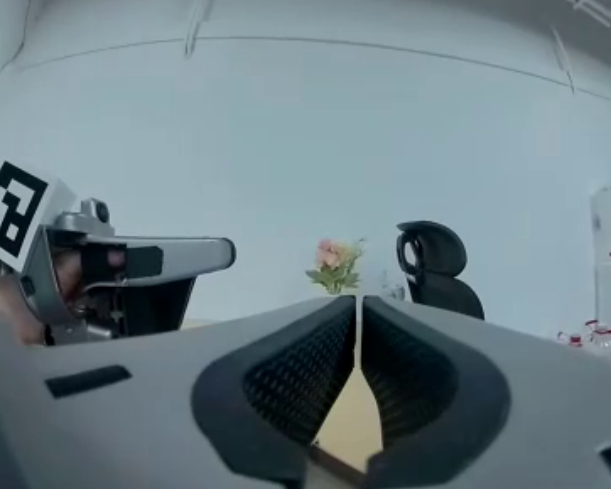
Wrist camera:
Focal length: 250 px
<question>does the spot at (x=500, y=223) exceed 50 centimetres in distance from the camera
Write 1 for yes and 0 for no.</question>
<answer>1</answer>
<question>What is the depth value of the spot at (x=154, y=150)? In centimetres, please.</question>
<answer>The spot at (x=154, y=150) sits about 110.3 centimetres away.</answer>
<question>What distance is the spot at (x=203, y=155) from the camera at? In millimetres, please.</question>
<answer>Somewhere near 1093 millimetres.</answer>
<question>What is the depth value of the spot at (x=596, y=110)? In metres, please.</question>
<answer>The camera is 0.967 metres from the spot at (x=596, y=110).</answer>
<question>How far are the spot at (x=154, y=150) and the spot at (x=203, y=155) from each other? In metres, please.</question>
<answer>Roughly 0.259 metres in a straight line.</answer>
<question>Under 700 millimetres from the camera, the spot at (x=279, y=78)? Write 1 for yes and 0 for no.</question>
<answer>0</answer>
